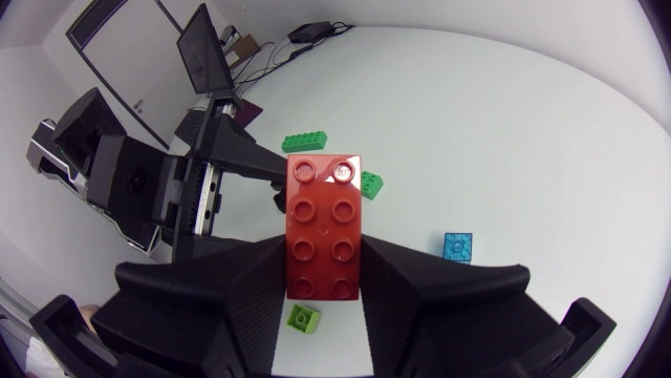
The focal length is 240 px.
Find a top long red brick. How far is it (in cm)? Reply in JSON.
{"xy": [323, 225], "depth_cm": 9.5}
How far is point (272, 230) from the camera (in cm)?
39.2
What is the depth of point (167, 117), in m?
2.24
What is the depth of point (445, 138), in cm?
34.4
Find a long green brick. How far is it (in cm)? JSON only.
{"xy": [305, 139], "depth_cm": 46.9}
